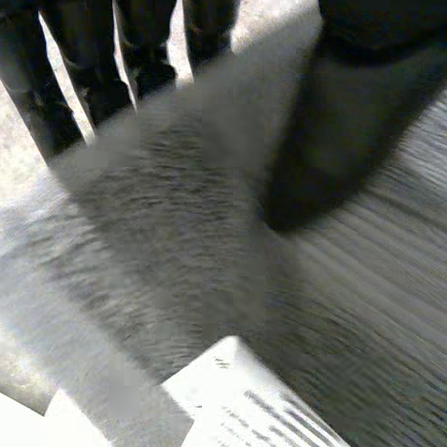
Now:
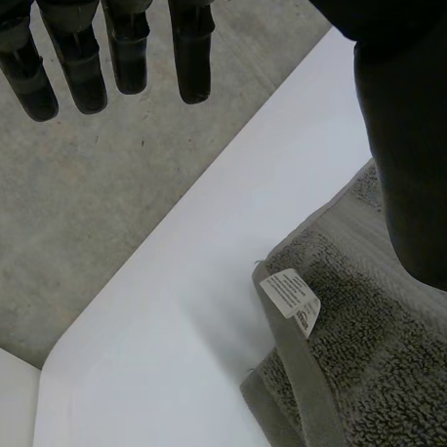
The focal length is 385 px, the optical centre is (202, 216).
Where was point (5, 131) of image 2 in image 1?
[4, 147]
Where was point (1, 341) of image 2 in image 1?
out of view
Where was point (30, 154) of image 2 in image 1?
[32, 172]
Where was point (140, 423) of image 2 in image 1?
out of view
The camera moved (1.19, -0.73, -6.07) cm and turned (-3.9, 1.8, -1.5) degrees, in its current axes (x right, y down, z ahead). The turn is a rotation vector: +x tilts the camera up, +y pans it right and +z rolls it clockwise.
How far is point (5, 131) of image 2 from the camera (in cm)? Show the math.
Same point in image 1: (4, 147)
Lens distortion: small
With the camera's turn undone = (4, 147) rotated by (3.9, -1.8, 1.5) degrees = (-12, 113)
Shift in y = 113 − 131 = -18 px
Pixels from centre = 113 − 216 = -103 px
Depth = (focal length × move down − pixels from centre × move ahead) / shift = (385 × (-0.73) − (-103) × (-6.07)) / (-18) = (-281.05 − 625.21) / (-18) = -906.26 / (-18) = 50.3 cm
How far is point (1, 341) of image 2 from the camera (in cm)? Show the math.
Same point in image 1: out of view, so can't triangulate
Depth by eye ≈ 55.6 cm
